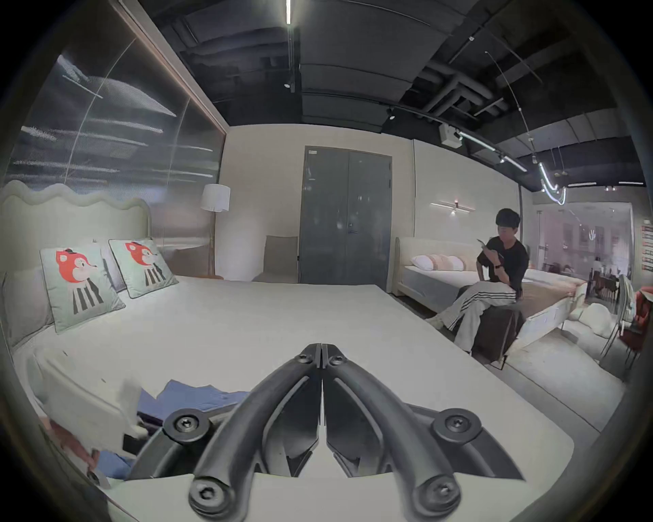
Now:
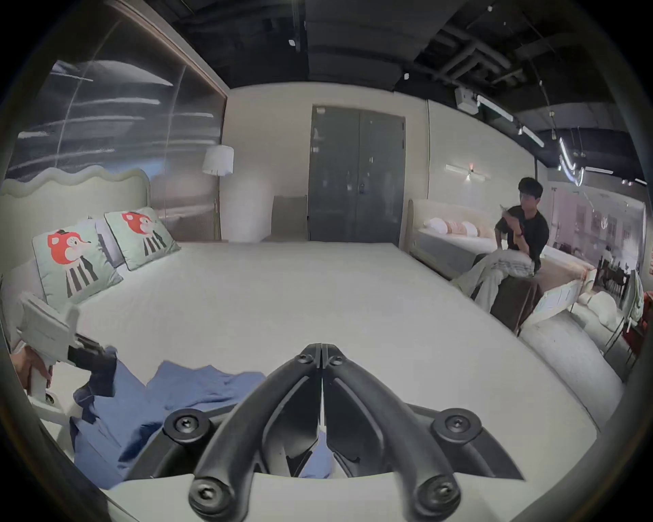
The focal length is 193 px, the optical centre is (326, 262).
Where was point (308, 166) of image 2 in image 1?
[300, 206]
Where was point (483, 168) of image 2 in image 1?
[467, 201]
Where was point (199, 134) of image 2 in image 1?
[199, 167]
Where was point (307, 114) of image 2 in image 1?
[300, 154]
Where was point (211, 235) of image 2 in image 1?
[206, 270]
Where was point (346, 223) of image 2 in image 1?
[335, 261]
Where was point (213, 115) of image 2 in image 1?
[212, 150]
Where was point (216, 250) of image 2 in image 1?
[212, 286]
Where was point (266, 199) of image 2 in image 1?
[259, 237]
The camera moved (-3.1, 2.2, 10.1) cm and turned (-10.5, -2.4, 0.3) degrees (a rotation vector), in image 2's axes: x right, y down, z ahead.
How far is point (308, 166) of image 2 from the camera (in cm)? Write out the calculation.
In image 1: (300, 206)
Lens distortion: too large to triangulate
Estimated depth ≈ 253.2 cm
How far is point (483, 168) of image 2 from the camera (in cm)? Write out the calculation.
In image 1: (467, 201)
Lens distortion: too large to triangulate
Estimated depth ≈ 256.3 cm
